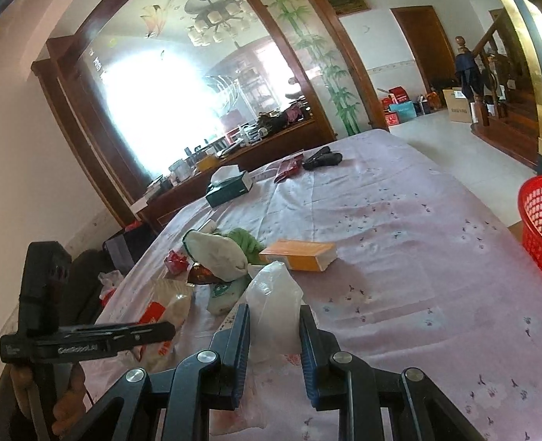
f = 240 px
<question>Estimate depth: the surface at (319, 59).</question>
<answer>About 92.1cm from the camera.</answer>
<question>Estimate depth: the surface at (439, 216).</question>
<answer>About 26.0cm from the camera.</answer>
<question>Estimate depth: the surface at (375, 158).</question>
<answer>About 52.0cm from the camera.</answer>
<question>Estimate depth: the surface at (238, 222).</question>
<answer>About 57.6cm from the camera.</answer>
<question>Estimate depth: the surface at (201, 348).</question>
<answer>About 26.9cm from the camera.</answer>
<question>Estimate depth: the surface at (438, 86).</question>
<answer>About 313.4cm from the camera.</answer>
